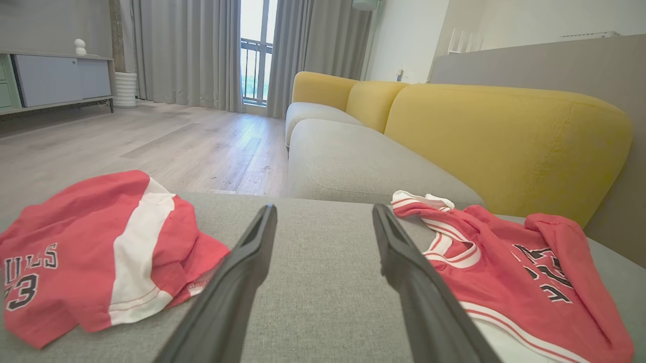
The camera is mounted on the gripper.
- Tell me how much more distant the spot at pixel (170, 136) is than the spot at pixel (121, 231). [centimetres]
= 169.3
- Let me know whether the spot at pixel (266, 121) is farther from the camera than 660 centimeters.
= no
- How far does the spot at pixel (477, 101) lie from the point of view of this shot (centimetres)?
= 89.3
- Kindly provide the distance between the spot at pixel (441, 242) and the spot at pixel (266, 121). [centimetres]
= 314.3
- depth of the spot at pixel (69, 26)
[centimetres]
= 203.5
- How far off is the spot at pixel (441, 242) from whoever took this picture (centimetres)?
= 33.7
